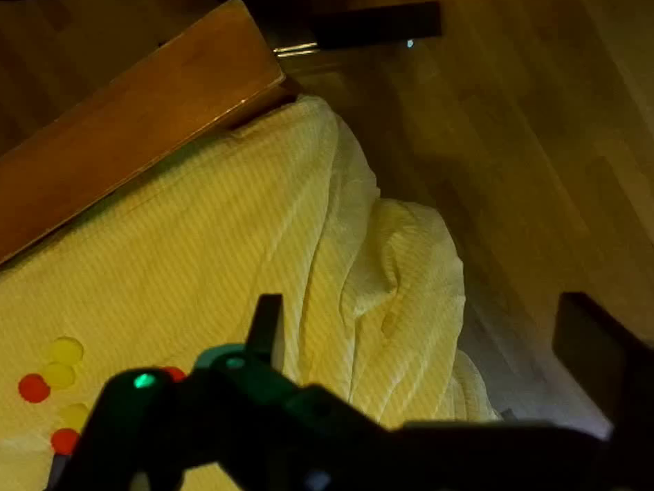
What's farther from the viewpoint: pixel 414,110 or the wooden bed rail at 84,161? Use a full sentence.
Of pixel 414,110 and the wooden bed rail at 84,161, the more remote from the camera is pixel 414,110.
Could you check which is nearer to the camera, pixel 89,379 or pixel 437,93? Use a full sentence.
Checking pixel 89,379 against pixel 437,93, the one with less depth is pixel 89,379.
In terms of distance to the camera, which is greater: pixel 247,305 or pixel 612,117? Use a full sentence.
Comparing pixel 247,305 with pixel 612,117, the object at greater depth is pixel 612,117.
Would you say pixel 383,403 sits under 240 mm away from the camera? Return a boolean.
false
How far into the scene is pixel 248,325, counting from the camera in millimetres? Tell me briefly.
Along the camera's viewing axis, pixel 248,325 is 495 mm out.
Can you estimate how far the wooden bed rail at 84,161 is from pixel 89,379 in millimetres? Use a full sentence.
The direct distance between pixel 89,379 and the wooden bed rail at 84,161 works out to 268 mm.
